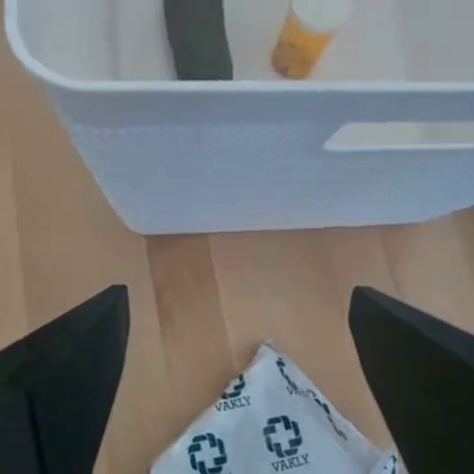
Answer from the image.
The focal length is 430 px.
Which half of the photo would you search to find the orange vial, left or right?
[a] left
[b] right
[b] right
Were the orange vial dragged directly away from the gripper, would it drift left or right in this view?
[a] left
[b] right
[b] right
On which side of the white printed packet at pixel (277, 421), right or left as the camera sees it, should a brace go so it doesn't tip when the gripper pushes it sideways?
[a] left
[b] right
[b] right
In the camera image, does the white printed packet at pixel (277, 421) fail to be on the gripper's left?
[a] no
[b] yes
[b] yes
